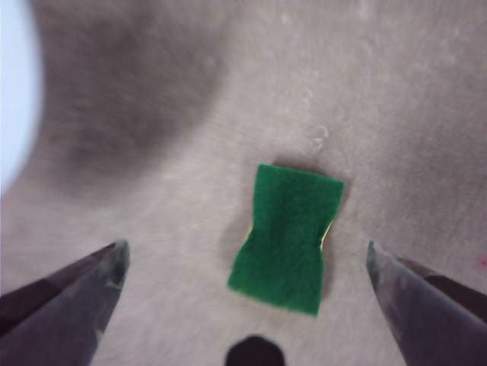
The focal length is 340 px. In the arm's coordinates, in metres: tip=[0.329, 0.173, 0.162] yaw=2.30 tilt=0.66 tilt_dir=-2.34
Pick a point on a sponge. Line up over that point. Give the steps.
Sponge: pixel (278, 266)
Spot straight below the gripper: (257, 265)
Error right in the image ≈ 0.015 m
Error up in the image ≈ -0.001 m
Image right, in the arm's axes = (cos(yaw), sin(yaw)) = (cos(2.30), sin(2.30)) = (-0.666, 0.746)
Image up, in the arm's axes = (-sin(yaw), cos(yaw)) = (-0.746, -0.666)
Move = error right × image right + error up × image up = 0.015 × (-0.666, 0.746) + (-0.001) × (-0.746, -0.666) = (-0.009, 0.012) m
Target = tip + move = (0.329, 0.173) + (-0.009, 0.012) = (0.320, 0.185) m
Distance to move = √((-0.009)² + 0.012²) = 0.015 m
Lined up already (within 0.02 m)? 0.015 < 0.02, so yes
